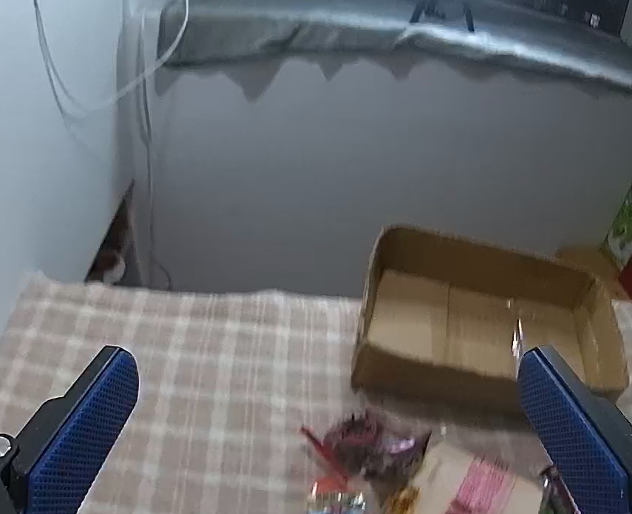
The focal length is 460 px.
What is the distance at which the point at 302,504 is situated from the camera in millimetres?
303

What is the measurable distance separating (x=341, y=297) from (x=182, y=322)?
65.2 centimetres

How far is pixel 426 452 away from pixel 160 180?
71.2cm

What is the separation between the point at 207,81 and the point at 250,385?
0.539 m

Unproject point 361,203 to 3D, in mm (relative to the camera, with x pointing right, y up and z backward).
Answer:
(90, 105, -884)

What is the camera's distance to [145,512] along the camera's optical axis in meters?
0.280

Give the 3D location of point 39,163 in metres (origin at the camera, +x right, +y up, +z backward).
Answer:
(-0.316, 0.099, -0.443)

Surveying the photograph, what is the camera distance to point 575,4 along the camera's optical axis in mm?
1268

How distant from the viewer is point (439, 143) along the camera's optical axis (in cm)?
80.5

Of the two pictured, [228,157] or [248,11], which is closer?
[248,11]

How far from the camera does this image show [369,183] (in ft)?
2.809

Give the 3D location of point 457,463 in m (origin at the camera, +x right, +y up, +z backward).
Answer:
(0.101, -0.152, -0.296)

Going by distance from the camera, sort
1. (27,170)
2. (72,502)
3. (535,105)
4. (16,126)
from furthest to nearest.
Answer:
(535,105), (27,170), (16,126), (72,502)

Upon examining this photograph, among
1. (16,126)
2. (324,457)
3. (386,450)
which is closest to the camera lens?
(386,450)

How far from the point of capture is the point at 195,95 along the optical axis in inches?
28.68

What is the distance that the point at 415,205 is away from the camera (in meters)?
0.893

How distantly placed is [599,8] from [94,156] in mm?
1721

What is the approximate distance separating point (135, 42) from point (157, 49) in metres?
0.040

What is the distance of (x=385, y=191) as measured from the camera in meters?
0.869

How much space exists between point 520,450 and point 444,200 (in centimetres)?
61.7

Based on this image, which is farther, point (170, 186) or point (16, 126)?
point (170, 186)

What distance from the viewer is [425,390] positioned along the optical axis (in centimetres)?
36.8

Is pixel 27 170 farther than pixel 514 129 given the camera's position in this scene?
No
